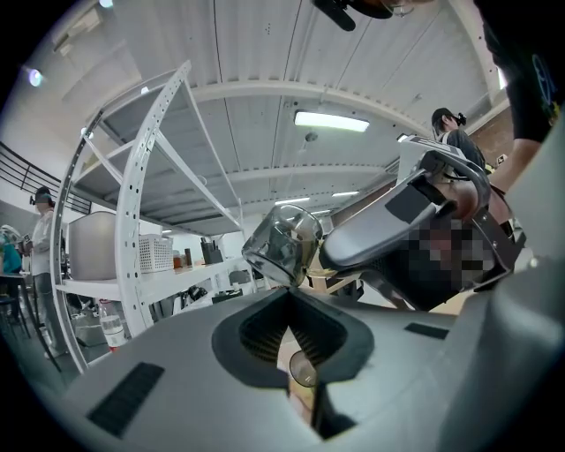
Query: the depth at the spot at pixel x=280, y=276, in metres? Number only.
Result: 0.095
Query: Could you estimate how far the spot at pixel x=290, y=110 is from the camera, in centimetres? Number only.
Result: 160.0
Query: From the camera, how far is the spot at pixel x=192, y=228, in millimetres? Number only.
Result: 1307
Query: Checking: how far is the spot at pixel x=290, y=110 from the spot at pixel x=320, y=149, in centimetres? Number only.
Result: 122.9
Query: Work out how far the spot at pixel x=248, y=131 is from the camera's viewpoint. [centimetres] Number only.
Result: 183.3
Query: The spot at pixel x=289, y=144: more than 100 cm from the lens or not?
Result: Yes.
